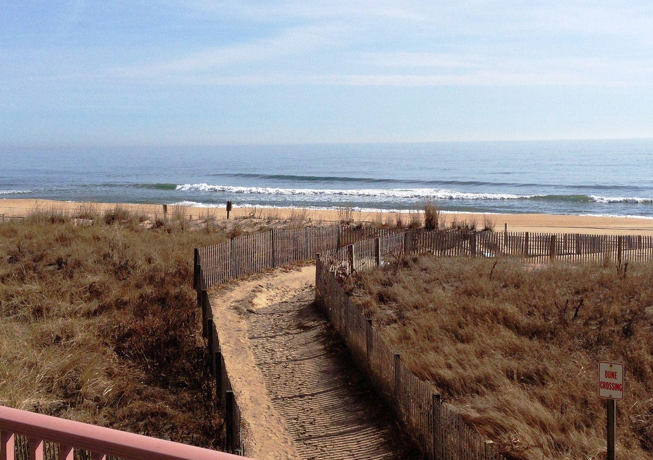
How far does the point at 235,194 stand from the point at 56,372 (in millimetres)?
53725

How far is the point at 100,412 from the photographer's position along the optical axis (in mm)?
8429

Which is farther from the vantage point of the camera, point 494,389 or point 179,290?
point 179,290

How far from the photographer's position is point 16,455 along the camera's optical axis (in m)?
6.97

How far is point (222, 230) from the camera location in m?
24.7

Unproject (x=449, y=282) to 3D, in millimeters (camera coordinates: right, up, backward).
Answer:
(2811, -1192, -15195)

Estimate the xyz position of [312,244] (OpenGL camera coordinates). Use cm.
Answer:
(-43, -45, -2018)

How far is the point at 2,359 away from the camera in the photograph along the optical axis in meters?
9.71

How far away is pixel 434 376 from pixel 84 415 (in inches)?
188

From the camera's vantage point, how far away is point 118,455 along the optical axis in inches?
77.0

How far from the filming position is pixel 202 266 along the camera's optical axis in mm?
15061

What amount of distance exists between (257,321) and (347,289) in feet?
7.88

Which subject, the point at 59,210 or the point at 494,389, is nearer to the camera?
the point at 494,389

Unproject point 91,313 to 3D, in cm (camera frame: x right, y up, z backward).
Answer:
(-434, -154, -1246)

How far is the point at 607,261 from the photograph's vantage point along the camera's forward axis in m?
17.2

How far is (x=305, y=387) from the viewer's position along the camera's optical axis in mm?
10313

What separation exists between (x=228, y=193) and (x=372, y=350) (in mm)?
54897

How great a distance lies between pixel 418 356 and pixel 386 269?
6.53 m

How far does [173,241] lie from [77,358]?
9468mm

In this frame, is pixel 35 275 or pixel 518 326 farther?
pixel 35 275

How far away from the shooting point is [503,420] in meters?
7.86

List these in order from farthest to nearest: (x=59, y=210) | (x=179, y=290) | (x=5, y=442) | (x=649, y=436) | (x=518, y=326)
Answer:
(x=59, y=210)
(x=179, y=290)
(x=518, y=326)
(x=649, y=436)
(x=5, y=442)

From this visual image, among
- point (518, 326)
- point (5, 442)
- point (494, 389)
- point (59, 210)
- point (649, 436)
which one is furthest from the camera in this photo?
point (59, 210)
